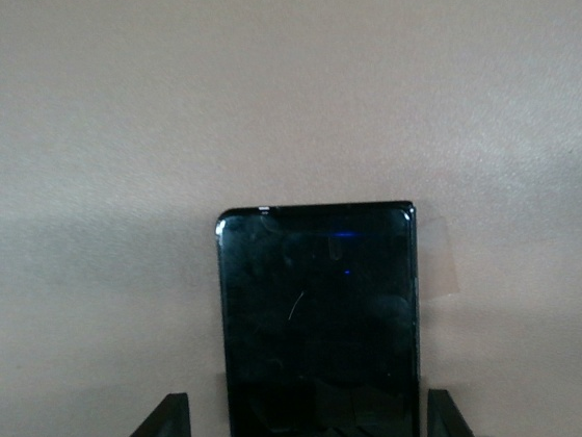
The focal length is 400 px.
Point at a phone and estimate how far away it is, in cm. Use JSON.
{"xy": [319, 279], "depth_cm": 14.2}
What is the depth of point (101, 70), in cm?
14.4
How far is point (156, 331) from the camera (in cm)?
15.5
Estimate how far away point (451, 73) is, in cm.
14.1
